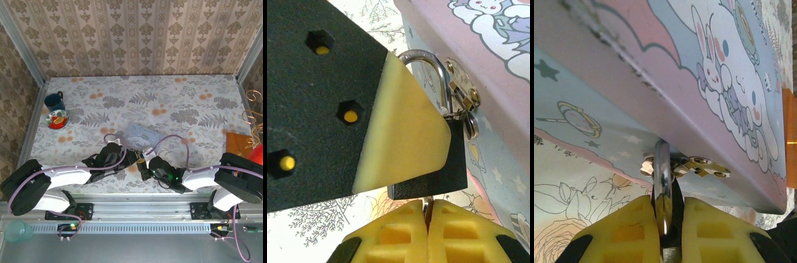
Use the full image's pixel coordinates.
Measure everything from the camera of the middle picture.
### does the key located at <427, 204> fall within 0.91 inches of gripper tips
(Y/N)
Y

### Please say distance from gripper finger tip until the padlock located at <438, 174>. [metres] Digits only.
0.024

